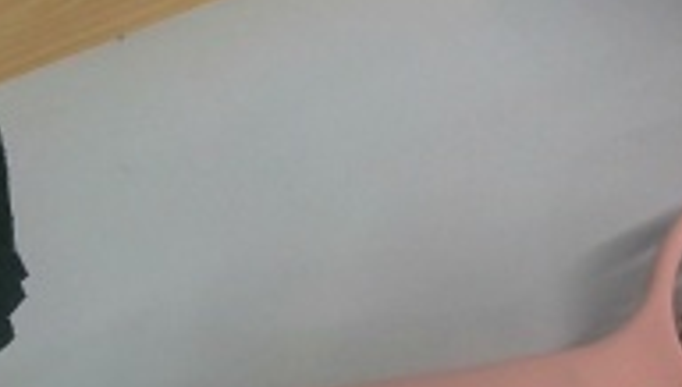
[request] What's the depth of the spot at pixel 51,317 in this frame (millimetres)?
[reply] 230 mm
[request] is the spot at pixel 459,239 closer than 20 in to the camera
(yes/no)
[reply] yes
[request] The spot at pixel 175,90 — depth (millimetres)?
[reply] 281 mm
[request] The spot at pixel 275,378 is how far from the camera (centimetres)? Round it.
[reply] 21 cm
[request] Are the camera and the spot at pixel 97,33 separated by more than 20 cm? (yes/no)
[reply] yes
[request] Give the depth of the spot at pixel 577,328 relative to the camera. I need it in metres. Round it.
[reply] 0.21 m
